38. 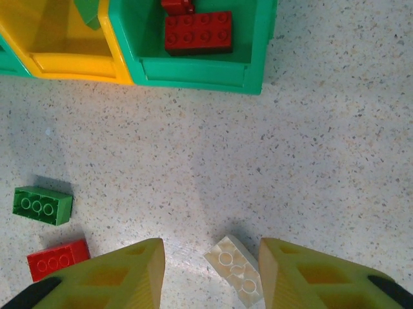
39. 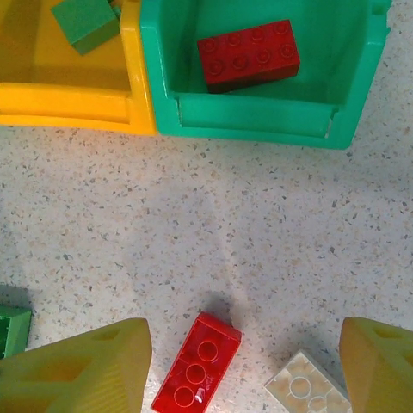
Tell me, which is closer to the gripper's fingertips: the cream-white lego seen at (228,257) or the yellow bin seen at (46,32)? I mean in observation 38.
the cream-white lego

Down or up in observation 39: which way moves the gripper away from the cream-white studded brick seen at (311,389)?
up

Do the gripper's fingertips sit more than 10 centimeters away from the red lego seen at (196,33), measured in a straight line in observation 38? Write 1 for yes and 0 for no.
1

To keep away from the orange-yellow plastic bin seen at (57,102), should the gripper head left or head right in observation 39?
right

